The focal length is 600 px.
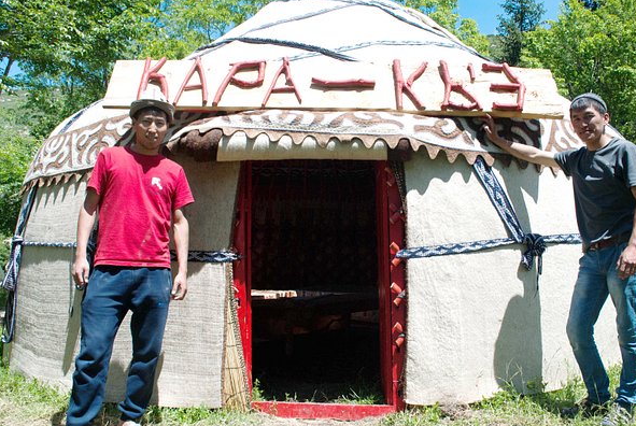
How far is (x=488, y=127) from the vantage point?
3.44 m

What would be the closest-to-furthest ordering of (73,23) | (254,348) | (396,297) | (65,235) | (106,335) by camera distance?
(106,335)
(396,297)
(65,235)
(254,348)
(73,23)

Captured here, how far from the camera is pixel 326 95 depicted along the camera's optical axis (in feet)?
11.2

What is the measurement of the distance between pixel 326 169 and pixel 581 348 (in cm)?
404

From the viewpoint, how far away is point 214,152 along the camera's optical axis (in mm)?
3179

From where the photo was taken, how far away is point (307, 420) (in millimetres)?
3276

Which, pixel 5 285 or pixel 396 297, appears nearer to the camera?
pixel 396 297

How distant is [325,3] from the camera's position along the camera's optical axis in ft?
16.0

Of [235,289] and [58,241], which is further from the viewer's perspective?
[58,241]

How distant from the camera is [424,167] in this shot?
3283 mm

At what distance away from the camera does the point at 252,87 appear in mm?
3460

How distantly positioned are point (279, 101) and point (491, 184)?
131 cm

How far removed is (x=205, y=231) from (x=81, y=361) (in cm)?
95

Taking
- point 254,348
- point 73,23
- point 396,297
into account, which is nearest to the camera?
point 396,297

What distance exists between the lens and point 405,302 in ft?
10.6

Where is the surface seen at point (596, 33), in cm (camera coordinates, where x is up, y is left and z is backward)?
(437, -679, -1431)

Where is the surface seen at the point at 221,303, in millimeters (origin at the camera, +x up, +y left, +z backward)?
(-498, 530, -3278)

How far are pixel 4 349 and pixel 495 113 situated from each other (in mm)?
3861

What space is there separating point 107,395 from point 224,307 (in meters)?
0.87

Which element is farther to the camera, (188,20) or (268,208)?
(188,20)

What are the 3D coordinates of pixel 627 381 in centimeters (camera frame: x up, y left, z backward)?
(-81, -149, -281)

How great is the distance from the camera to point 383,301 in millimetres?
3356

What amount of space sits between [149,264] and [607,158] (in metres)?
2.22
